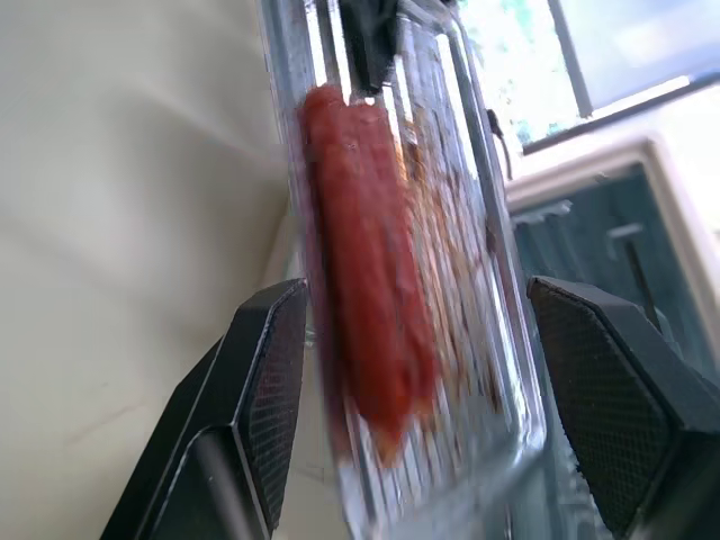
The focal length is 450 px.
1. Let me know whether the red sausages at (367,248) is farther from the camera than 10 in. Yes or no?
No
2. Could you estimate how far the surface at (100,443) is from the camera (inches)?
5.6
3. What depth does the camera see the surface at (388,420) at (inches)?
4.1
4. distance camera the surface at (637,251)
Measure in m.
0.337
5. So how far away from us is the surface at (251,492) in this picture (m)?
0.065
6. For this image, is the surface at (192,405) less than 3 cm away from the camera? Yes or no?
No
